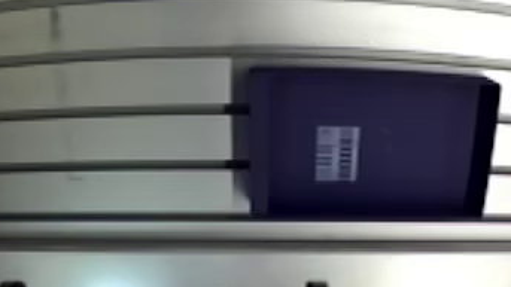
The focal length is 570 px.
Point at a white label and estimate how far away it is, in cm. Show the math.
Position in the image: (337, 143)
Edge pixels: (336, 182), (338, 127)
Span in the image = √((338 − 336)² + (182 − 127)²) = 55 px
Physical span ≈ 4.9 cm
Distance = focal length × physical span ÷ span in the image = 570 × 4.9 ÷ 55 = 50.8 cm
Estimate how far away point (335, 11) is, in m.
0.44
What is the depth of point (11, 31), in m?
0.44
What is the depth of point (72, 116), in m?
0.48
